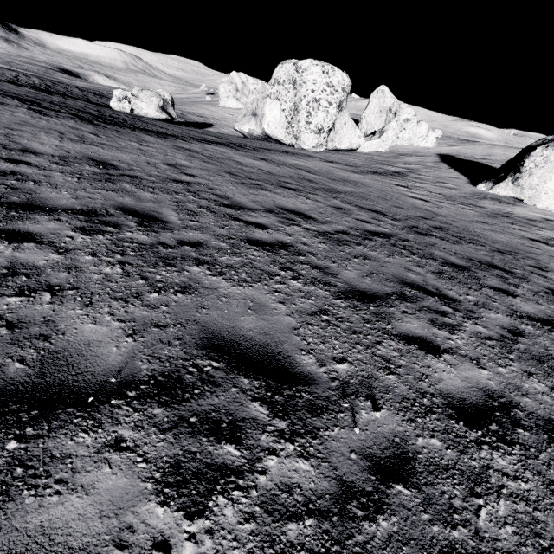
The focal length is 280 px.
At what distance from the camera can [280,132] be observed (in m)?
27.6

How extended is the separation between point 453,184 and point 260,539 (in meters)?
25.3

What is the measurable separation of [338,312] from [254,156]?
1433 centimetres

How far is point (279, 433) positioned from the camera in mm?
2254

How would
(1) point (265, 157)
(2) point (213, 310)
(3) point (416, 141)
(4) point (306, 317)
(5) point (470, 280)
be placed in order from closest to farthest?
1. (2) point (213, 310)
2. (4) point (306, 317)
3. (5) point (470, 280)
4. (1) point (265, 157)
5. (3) point (416, 141)

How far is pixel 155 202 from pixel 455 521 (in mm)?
6657

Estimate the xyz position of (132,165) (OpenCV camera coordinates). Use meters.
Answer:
(-4.34, -3.35, 8.34)

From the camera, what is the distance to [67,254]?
12.3 feet

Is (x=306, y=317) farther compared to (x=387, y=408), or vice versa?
(x=306, y=317)

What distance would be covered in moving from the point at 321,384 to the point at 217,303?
63.2 inches

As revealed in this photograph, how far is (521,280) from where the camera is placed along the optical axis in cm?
741

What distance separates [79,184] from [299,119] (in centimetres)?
2477

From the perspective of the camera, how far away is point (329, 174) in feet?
52.5

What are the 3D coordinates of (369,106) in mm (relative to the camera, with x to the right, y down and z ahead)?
(14509, -26906, 43594)

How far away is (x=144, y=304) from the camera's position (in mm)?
3225

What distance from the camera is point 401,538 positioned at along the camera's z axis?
71.9 inches

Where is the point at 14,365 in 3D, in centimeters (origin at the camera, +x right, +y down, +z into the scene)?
(-214, 72, 225)

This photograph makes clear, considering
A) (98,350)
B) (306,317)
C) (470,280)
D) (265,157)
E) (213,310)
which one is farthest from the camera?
(265,157)

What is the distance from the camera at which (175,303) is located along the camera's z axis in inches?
132

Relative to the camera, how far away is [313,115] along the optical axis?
25.6m

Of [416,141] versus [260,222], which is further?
[416,141]

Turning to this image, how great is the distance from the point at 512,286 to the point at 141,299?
27.0ft

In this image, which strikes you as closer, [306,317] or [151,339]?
[151,339]
